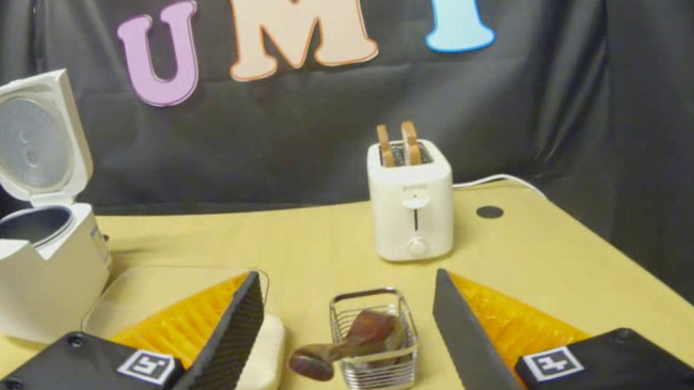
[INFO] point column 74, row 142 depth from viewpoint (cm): 43
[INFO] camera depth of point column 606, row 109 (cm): 70
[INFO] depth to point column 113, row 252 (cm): 62
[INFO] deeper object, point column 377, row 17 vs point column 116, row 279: point column 377, row 17
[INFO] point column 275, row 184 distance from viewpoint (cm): 87
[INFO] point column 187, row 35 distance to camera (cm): 72
